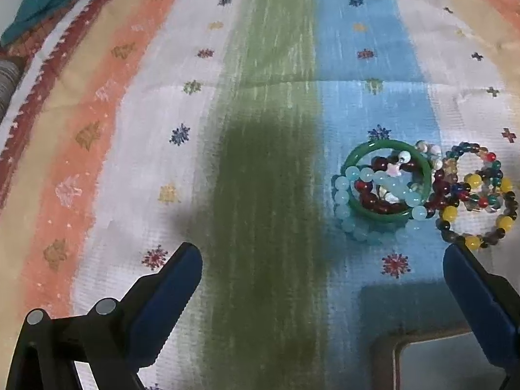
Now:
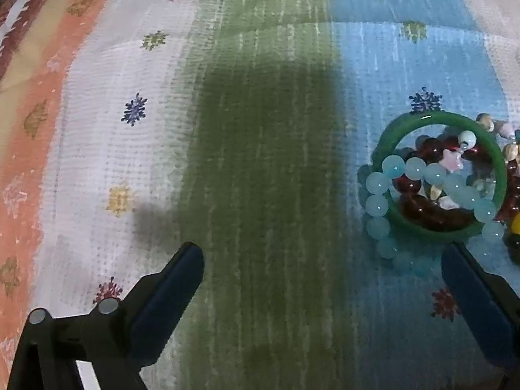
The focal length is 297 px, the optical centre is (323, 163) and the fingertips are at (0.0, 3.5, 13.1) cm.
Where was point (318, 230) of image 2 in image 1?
[305, 214]
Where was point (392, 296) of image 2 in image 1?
[354, 257]
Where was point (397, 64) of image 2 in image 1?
[361, 110]
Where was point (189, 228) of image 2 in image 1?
[220, 211]
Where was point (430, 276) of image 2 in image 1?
[381, 246]
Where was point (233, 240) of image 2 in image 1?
[250, 216]
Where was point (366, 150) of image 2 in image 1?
[337, 166]
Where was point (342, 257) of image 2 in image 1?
[320, 231]
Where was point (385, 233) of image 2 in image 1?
[347, 215]
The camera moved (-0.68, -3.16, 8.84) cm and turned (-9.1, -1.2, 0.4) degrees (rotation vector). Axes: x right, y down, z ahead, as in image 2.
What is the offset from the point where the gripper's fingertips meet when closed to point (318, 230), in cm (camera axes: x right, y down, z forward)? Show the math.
Same point in image 1: (305, 214)
Lens distortion: small
Without the rotation = (305, 214) rotated by (9.1, 1.2, -0.4) degrees = (312, 166)
Disparity in y = 166 − 230 = -64 px
Pixels from centre = 166 − 163 = 3 px
Depth = (focal length × move down − pixels from centre × move ahead) / disparity = (297 × (-3.16) − 3 × 8.84) / (-64) = (-938.52 − 26.52) / (-64) = -965.04 / (-64) = 15.1 cm
Right of the camera = (x − centre x) × depth / focal length = (318 − 323) × 15.1 / 297 = -0.3 cm
Down from the camera = (y − centre y) × depth / focal length = (230 − 163) × 15.1 / 297 = 3.4 cm
Offset = (right, down, depth) − fingertips = (-0.3, 3.4, 15.1) − (0.0, 3.5, 13.1) = (-0.3, -0.1, 2.0) cm
Would closing now pinch that exact spot? no
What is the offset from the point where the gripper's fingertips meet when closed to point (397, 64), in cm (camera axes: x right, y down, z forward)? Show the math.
Same point in image 1: (361, 110)
Lens distortion: too large to triangulate
Depth ≈ 18.4 cm
Right of the camera ≈ 4.9 cm
Down from the camera ≈ -6.5 cm
Offset = (right, down, depth) − fingertips = (4.9, -6.5, 18.4) − (0.0, 3.5, 13.1) = (4.9, -10.0, 5.3) cm
Would closing now pinch that exact spot? no
